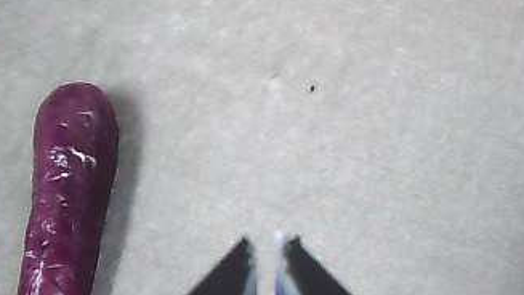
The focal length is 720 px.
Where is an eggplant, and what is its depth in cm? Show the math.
Location: (74, 129)
Edges: (26, 236), (100, 245)
Size in the image = √((100 - 26)² + (245 - 236)²) = 75 px
Actual size ≈ 3.7 cm
Distance from the camera = focal length × actual size / size in the image = 720 × 3.7 / 75 = 35.5 cm
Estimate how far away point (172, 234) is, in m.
0.383
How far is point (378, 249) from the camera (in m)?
0.371
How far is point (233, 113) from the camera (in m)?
0.414
